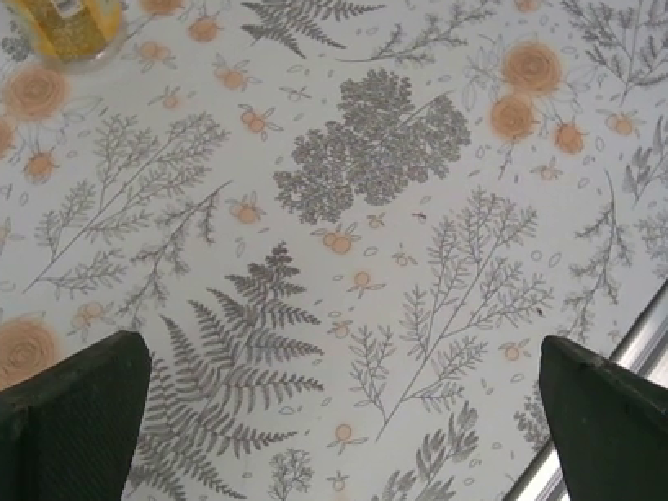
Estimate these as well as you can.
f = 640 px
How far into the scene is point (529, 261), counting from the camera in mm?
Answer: 386 millimetres
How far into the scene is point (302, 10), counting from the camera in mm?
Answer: 438 millimetres
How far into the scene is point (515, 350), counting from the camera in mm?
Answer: 369 millimetres
